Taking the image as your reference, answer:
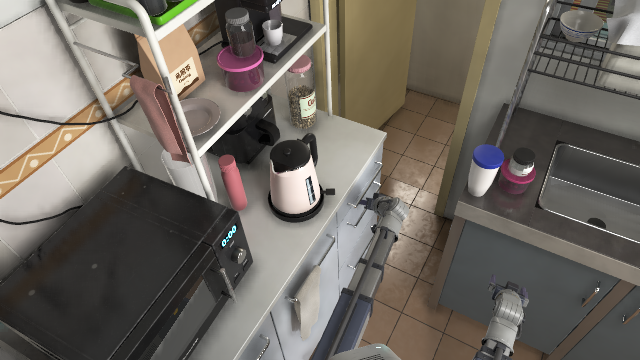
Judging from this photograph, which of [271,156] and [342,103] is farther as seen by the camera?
[342,103]

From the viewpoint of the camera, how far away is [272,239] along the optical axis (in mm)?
1370

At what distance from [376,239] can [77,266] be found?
777 millimetres

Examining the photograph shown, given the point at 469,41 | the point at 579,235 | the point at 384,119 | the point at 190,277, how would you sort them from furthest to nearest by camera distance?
the point at 384,119, the point at 469,41, the point at 579,235, the point at 190,277

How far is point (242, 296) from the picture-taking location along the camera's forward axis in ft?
4.11

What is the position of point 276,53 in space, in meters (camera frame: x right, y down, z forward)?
(-0.126, -0.366, 1.303)

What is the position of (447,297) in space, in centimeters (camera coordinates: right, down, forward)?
(55.1, 50.8, 194.9)

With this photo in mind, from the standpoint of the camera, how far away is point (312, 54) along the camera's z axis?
2097 millimetres

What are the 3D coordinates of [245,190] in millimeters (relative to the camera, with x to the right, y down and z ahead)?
(-248, 35, 1502)

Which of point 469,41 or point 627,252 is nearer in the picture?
point 627,252

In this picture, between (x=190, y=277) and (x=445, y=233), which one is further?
(x=445, y=233)

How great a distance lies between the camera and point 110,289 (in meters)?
0.99

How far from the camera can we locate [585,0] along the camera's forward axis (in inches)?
55.11

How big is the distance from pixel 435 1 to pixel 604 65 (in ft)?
5.27

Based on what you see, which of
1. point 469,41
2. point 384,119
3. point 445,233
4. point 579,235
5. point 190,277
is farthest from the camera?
point 384,119

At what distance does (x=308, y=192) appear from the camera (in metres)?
1.35

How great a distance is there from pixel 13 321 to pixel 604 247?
5.021 feet

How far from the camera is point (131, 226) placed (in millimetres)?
1104

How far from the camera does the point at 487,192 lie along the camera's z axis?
1.47m

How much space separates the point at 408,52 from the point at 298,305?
1.82m

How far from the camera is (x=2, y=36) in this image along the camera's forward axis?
912mm

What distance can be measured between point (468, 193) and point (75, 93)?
1174mm

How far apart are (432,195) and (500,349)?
1506mm
